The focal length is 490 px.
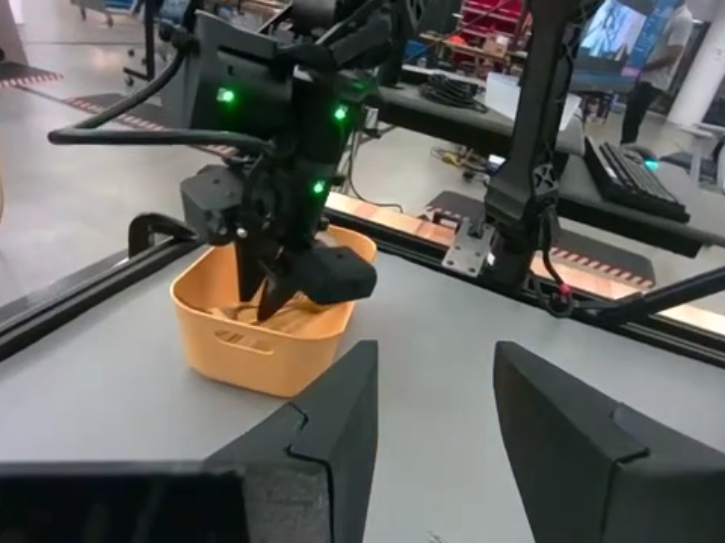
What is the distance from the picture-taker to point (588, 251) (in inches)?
120.19

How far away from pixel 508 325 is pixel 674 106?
5.091m

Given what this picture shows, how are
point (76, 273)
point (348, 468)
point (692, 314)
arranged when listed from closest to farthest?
point (348, 468), point (692, 314), point (76, 273)

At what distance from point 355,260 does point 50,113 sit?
3.987 meters

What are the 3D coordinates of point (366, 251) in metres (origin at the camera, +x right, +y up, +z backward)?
(0.005, 0.022, -0.532)

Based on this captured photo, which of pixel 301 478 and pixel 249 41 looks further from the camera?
pixel 249 41

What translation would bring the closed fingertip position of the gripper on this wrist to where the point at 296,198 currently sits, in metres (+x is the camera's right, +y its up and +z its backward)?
(-0.064, 0.073, -0.249)

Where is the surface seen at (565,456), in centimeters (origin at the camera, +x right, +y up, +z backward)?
(3.0, -2.7, -6.9)

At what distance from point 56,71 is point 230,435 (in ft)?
16.825

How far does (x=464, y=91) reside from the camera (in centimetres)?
102.0

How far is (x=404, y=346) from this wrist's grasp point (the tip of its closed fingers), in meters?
0.401

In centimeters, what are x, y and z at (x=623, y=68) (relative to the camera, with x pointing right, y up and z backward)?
(61.4, 47.9, -111.2)

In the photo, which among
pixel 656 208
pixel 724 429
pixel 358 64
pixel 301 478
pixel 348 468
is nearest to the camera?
pixel 301 478

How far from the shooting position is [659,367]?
0.547 metres

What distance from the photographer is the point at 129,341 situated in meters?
0.446

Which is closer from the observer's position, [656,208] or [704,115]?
[656,208]

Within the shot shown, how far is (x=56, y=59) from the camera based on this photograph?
15.576ft

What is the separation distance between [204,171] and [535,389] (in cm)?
33.1

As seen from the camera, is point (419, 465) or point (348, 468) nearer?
point (348, 468)

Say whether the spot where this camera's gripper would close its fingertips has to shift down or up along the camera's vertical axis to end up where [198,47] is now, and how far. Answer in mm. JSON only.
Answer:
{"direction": "up", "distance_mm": 149}

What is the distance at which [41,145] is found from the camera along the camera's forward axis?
120.09 inches

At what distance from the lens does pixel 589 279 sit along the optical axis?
0.716 metres

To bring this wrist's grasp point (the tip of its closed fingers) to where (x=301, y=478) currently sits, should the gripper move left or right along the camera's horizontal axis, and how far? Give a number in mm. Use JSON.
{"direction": "left", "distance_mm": 23}

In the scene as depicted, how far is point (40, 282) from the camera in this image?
6.311 feet

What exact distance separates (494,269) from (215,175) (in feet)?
1.289

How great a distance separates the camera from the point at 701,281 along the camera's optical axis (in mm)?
538

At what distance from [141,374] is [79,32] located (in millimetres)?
6034
